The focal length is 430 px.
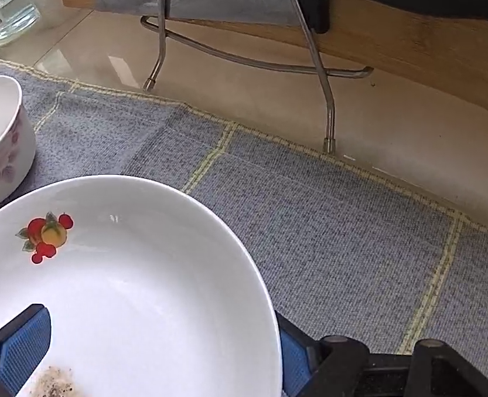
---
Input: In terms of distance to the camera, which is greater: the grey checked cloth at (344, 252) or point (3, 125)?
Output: point (3, 125)
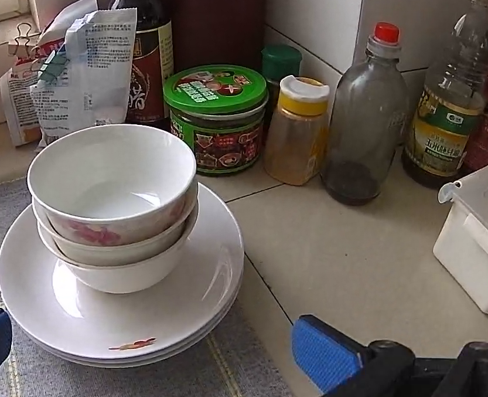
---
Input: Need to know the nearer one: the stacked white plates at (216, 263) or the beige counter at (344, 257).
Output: the stacked white plates
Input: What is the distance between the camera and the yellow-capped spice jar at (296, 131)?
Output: approx. 400 mm
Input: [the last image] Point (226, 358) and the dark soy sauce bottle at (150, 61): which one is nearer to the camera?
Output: point (226, 358)
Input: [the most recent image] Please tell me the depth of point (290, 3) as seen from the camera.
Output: approx. 437 mm
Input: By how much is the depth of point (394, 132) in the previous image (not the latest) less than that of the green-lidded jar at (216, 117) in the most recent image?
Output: 138 mm
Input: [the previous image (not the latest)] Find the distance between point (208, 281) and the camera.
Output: approx. 142 mm
